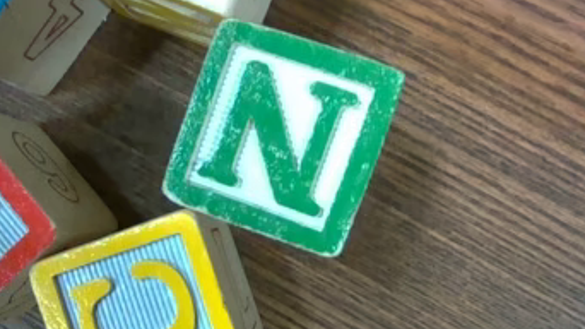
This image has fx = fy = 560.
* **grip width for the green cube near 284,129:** 29 millimetres
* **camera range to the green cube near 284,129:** 84 millimetres
